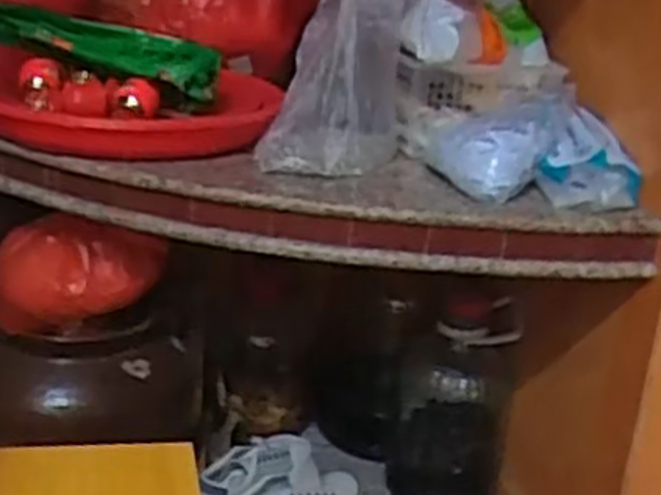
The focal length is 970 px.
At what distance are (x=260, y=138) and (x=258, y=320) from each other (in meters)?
0.439

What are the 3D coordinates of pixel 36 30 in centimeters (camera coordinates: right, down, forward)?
(-33.7, -25.0, 111.3)

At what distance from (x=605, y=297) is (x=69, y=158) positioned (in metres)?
0.601

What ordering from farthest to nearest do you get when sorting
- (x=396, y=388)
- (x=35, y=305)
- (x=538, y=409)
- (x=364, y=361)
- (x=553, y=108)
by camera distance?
(x=364, y=361)
(x=396, y=388)
(x=538, y=409)
(x=35, y=305)
(x=553, y=108)

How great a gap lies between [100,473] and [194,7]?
71.4 centimetres

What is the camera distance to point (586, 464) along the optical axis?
127.3cm

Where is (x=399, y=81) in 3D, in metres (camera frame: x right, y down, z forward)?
(0.077, -0.186, 1.087)

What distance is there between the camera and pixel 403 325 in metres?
1.444

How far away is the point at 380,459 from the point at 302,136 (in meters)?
0.605

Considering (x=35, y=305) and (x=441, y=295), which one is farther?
(x=441, y=295)

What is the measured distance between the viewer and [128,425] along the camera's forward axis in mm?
1210

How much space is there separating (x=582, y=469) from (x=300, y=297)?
0.441 metres

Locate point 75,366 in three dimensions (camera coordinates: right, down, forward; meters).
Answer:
(-0.303, 0.141, 1.162)

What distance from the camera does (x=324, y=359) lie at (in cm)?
154.8

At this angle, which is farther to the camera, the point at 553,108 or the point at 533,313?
the point at 533,313

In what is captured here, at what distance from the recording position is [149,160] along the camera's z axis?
1005 millimetres

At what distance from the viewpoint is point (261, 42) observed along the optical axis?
1299mm

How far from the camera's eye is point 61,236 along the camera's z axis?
113.8 centimetres

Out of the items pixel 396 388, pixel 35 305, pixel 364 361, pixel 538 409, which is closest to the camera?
pixel 35 305

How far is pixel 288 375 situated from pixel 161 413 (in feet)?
1.132

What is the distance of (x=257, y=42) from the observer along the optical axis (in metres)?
1.296

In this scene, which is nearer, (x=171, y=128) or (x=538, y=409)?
(x=171, y=128)

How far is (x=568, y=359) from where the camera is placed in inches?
47.14
